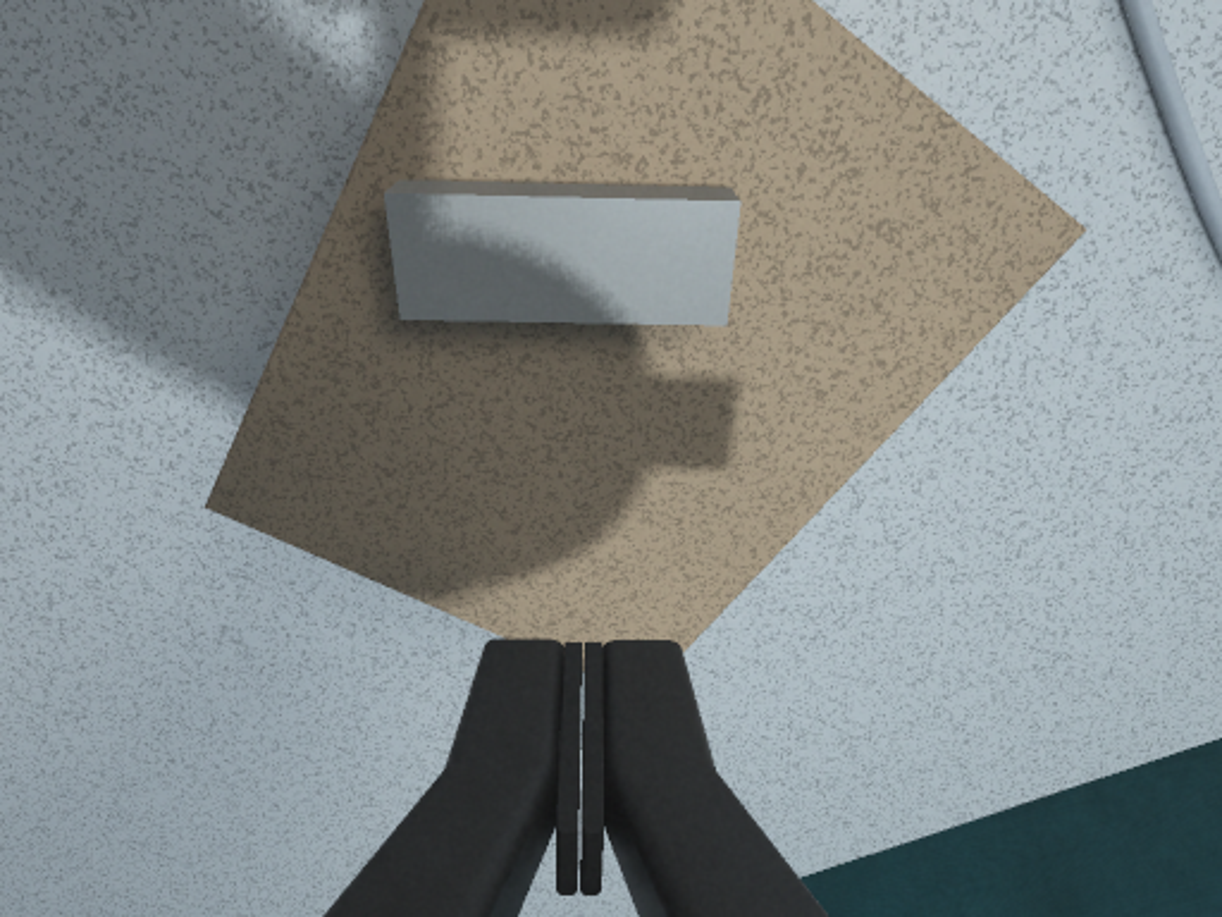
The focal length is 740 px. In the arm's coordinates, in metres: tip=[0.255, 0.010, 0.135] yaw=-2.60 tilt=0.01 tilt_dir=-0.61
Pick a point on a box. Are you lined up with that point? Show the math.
Box: pixel (631, 421)
Spot straight below the gripper: (589, 411)
Error right in the picture ≈ 0.009 m
Error up in the picture ≈ -0.003 m
Picture right, in the arm's axes = (cos(yaw), sin(yaw)) = (cos(-2.60), sin(-2.60)) = (-0.857, -0.516)
Picture up, in the arm's axes = (-sin(yaw), cos(yaw)) = (0.516, -0.857)
Move = error right × picture right + error up × picture up = 0.009 × (-0.857, -0.516) + (-0.003) × (0.516, -0.857) = (-0.009, -0.002) m
Goal = tip + move = (0.255, 0.010) + (-0.009, -0.002) = (0.246, 0.008) m
Length of the move = √((-0.009)² + (-0.002)²) = 0.009 m
Lined up (within 0.02 m)? 0.009 < 0.02, so yes
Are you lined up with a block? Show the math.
Block: pixel (562, 251)
Spot straight below the gripper: (589, 411)
Error right in the picture ≈ -0.005 m
Error up in the picture ≈ 0.036 m
Picture right, in the arm's axes = (cos(yaw), sin(yaw)) = (cos(-2.60), sin(-2.60)) = (-0.857, -0.516)
Picture up, in the arm's axes = (-sin(yaw), cos(yaw)) = (0.516, -0.857)
Move = error right × picture right + error up × picture up = -0.005 × (-0.857, -0.516) + 0.036 × (0.516, -0.857) = (0.023, -0.028) m
Goal = tip + move = (0.255, 0.010) + (0.023, -0.028) = (0.278, -0.018) m
Length of the move = √(0.023² + (-0.028)²) = 0.036 m
Lined up (within 0.02 m)? 0.036 ≥ 0.02, so no
